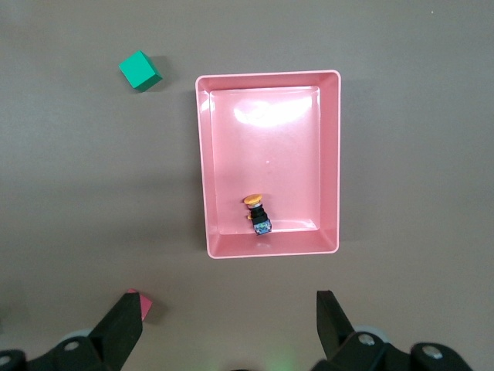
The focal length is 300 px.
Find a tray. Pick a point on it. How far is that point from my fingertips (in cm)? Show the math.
Where the fingertips would meet: pixel (229, 295), depth: about 16.4 cm
Tray: pixel (203, 154), depth: about 53.3 cm
Ahead = object depth - fingertip depth = 53.3 - 16.4 = 36.9 cm
Right of the fingertips: about -7.0 cm
Down from the fingertips: about -11.6 cm
Distance = sqrt(ahead^2 + right^2 + down^2) = sqrt(36.9^2 + (-7.0)^2 + (-11.6)^2) = 39.3 cm
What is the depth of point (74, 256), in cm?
65.6
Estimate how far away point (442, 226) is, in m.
0.646
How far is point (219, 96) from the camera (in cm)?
59.3
